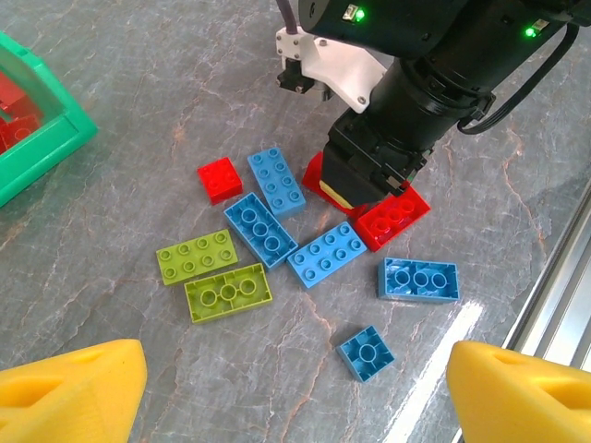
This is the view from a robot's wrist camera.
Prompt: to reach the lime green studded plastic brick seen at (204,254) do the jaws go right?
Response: Nope.

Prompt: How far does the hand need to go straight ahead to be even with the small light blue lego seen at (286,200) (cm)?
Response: 22.9 centimetres.

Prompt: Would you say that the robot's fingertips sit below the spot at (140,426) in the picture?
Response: Nope.

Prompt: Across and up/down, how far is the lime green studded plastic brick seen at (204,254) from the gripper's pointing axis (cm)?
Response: Left: 7.8 centimetres; down: 8.8 centimetres.

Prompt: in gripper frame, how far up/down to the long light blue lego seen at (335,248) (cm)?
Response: Down: 8.5 centimetres.

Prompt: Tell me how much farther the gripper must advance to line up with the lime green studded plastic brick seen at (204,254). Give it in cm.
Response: 19.8 centimetres.

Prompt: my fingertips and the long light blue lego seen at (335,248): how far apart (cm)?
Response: 22.3 centimetres.

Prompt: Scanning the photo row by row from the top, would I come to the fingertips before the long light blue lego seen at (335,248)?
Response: Nope.

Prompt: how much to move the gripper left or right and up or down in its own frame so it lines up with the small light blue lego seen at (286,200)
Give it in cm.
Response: Left: 0.8 centimetres; down: 5.1 centimetres.

